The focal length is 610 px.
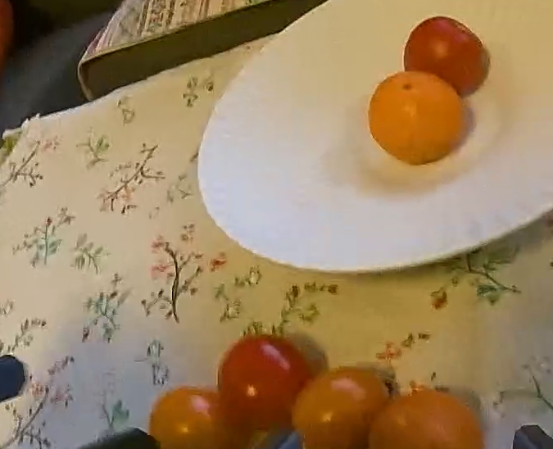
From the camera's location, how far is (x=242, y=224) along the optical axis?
0.835ft

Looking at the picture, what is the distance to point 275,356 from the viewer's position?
8.72 inches

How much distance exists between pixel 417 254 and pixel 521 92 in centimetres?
11.5

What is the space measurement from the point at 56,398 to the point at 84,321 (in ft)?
0.154

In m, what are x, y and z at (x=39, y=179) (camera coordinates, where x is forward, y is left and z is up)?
(0.441, 0.182, 0.037)

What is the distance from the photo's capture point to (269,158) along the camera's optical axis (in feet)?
0.971

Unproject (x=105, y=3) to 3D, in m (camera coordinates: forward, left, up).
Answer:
(0.621, 0.194, 0.240)

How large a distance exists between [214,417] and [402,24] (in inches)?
8.88

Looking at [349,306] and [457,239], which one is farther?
[349,306]

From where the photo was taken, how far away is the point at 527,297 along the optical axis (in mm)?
210

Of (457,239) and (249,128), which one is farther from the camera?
(249,128)

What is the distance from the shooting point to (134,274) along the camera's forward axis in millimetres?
333

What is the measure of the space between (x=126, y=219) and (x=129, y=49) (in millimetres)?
166

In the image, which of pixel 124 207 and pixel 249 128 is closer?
pixel 249 128

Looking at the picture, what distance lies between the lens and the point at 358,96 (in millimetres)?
317

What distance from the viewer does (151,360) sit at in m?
0.286

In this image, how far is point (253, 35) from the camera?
16.55 inches

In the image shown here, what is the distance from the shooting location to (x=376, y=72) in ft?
1.045

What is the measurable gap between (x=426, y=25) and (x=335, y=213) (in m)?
0.104

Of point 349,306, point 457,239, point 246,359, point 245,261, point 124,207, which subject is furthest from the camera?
point 124,207

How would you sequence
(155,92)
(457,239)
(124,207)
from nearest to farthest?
(457,239) < (124,207) < (155,92)

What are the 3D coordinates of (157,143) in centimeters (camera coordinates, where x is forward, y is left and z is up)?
(40.8, 8.2, 5.5)

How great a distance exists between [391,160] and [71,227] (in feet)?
0.748
